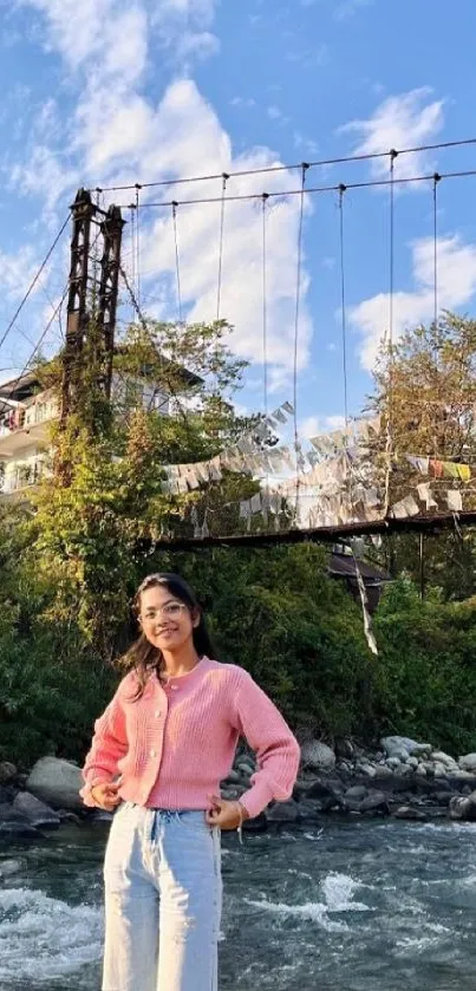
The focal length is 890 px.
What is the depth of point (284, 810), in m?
10.453
